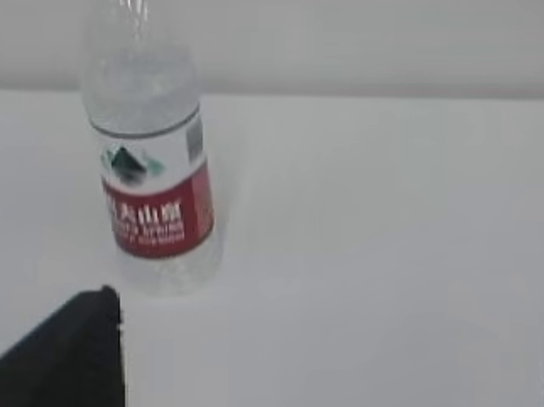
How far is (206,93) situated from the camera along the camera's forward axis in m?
0.75

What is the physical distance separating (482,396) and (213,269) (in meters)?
0.19

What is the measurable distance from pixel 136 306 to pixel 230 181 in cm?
13.3

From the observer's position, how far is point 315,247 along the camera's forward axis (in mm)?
567

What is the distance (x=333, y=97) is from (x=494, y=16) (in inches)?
6.22

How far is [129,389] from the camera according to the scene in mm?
489

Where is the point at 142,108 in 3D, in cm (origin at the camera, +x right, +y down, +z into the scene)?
(-7.0, -5.2, 45.4)

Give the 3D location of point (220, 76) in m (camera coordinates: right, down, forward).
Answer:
(-0.046, -0.113, 0.739)

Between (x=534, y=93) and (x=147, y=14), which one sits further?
(x=534, y=93)

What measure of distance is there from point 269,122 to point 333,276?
0.605 feet

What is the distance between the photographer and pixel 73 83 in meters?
0.77

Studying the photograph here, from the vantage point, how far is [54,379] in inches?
3.82

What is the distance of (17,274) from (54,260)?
24 millimetres

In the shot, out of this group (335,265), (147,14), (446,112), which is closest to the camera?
(147,14)

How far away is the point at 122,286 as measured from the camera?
55.1cm

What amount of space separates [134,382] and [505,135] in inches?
13.67

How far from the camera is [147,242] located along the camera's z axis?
507 mm

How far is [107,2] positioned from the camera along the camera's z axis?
42.5 centimetres

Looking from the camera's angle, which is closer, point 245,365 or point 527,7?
point 245,365

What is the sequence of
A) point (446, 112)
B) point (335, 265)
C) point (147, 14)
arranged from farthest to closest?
point (446, 112) → point (335, 265) → point (147, 14)

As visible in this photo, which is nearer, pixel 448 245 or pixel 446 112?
pixel 448 245

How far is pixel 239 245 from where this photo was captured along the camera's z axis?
573 millimetres

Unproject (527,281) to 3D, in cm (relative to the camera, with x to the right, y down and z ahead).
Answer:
(16.5, 5.0, 53.0)
